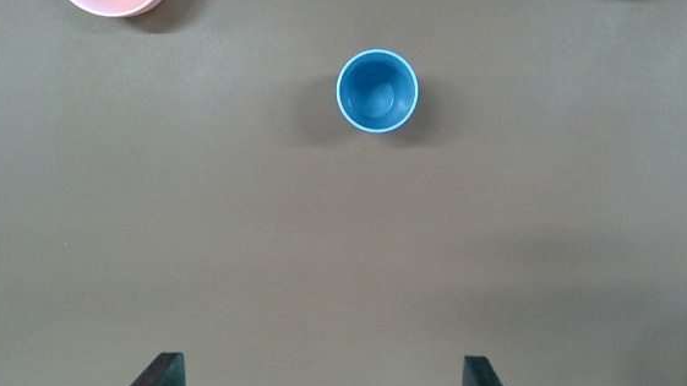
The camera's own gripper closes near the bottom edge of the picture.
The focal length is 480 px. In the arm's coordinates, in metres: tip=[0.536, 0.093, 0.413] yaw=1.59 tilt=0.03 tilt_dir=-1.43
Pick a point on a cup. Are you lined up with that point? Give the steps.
Cup: pixel (376, 82)
Going straight down, the gripper lands at: (357, 203)
Error right in the picture ≈ 0.024 m
Error up in the picture ≈ 0.143 m
Picture right, in the arm's axes = (cos(yaw), sin(yaw)) = (cos(1.59), sin(1.59)) = (-0.019, 1.000)
Picture up, in the arm's axes = (-sin(yaw), cos(yaw)) = (-1.000, -0.019)
Move = error right × picture right + error up × picture up = 0.024 × (-0.019, 1.000) + 0.143 × (-1.000, -0.019) = (-0.143, 0.021) m
Goal = tip + move = (0.536, 0.093) + (-0.143, 0.021) = (0.393, 0.114) m
Length of the move = √((-0.143)² + 0.021²) = 0.145 m
Lined up (within 0.02 m)? 0.145 ≥ 0.02, so no
